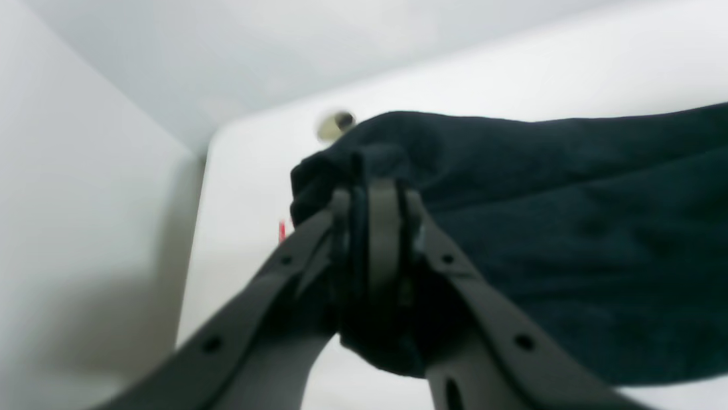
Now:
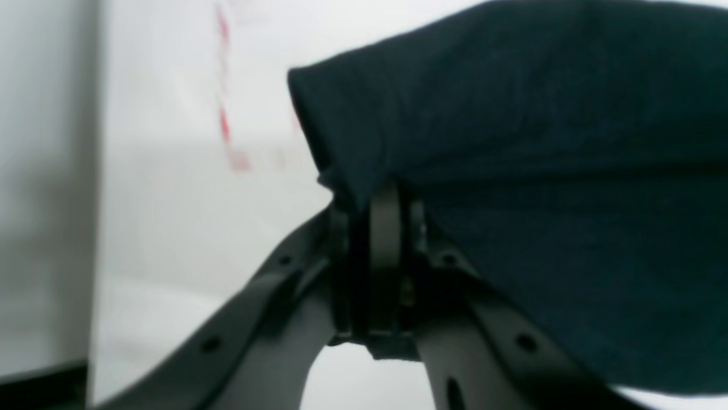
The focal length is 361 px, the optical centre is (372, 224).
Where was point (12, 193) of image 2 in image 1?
[86, 389]
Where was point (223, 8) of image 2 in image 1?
[277, 227]
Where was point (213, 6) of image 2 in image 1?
[268, 226]
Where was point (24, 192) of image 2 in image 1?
[95, 387]
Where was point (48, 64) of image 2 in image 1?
[135, 275]
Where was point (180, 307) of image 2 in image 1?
out of view
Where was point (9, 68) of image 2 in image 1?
[106, 282]
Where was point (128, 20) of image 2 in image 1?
[201, 238]
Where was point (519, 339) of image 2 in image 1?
on the gripper
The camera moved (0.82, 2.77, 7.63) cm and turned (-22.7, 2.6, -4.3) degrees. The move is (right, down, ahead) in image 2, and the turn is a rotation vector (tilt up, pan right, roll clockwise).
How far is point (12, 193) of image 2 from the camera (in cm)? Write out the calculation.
Match in image 1: (86, 389)
Lens distortion: small
Without the rotation = (86, 389) rotated by (22.7, -2.6, 4.3) degrees = (78, 218)
Parallax in x = 78 − 12 = 66 px
Pixels from centre = 78 − 372 = -294 px
Depth = (focal length × move right − pixels from centre × move ahead) ÷ parallax = (361 × 0.82 − (-294) × 7.63) ÷ 66 = (296.02 − (-2243.22)) ÷ 66 = 2539.24 ÷ 66 = 38.5 cm
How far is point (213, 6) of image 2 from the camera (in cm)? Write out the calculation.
Match in image 1: (268, 226)
Lens distortion: small
Without the rotation = (268, 226) rotated by (22.7, -2.6, 4.3) degrees = (246, 65)
Parallax in y = 65 − 6 = 59 px
Pixels from centre = 65 − 224 = -159 px
Depth = (focal length × move down − pixels from centre × move ahead) ÷ parallax = (361 × 2.77 − (-159) × 7.63) ÷ 59 = (999.97 − (-1213.17)) ÷ 59 = 2213.14 ÷ 59 = 37.5 cm
